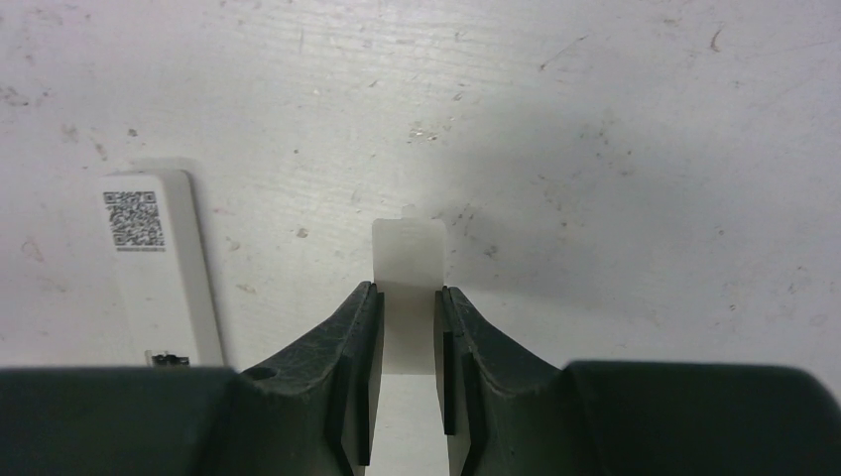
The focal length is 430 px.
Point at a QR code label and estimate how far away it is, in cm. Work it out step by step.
Pixel: (132, 205)
Endpoints: (128, 191), (139, 250)
Size in the image = sqrt((139 - 128)^2 + (250 - 191)^2) = 60 px
Actual size ≈ 2.7 cm
Distance from the camera = focal length * actual size / size in the image = 430 * 2.7 / 60 = 19.4 cm
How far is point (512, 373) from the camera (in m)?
0.072
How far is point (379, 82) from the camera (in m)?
0.185
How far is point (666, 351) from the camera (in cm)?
20.5
